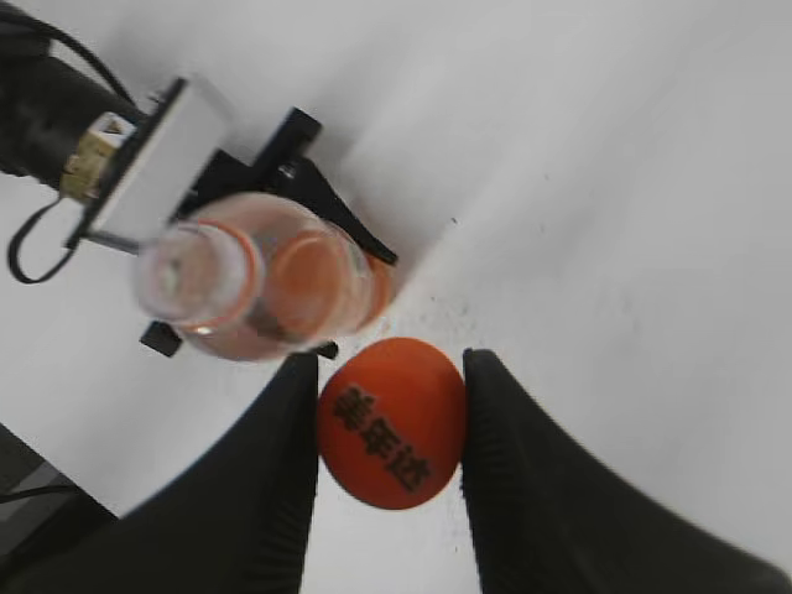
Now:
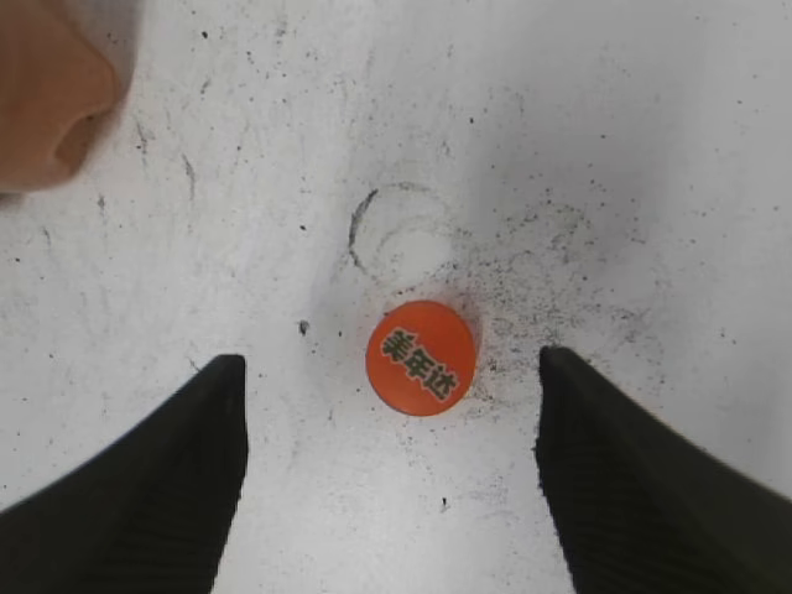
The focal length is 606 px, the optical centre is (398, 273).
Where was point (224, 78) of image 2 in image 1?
[432, 323]
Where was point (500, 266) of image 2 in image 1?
hidden
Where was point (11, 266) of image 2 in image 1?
hidden
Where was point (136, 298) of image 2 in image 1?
hidden
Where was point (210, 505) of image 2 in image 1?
on the gripper
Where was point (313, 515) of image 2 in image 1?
[392, 524]
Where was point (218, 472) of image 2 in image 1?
on the gripper
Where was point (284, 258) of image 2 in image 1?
hidden
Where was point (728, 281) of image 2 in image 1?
hidden
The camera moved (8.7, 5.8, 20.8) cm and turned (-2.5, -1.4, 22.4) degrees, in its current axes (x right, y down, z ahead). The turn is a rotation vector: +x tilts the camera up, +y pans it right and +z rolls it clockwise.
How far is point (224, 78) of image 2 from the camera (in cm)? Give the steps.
In image 1: (432, 323)
Lens distortion: small
Without the rotation = (432, 323) rotated by (2.5, 1.4, -22.4) degrees = (458, 278)
Shift in x = 458 - 224 = 234 px
Pixels from centre = 458 - 398 = 60 px
Depth = (focal length * move right - pixels from centre * move ahead) / shift = (606 * 8.7 - 60 * 20.8) / 234 = (5272.2 - 1248) / 234 = 4024.2 / 234 = 17.2 cm
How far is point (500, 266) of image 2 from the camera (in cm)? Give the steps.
In image 1: hidden, so can't triangulate
Depth ≈ 16.6 cm
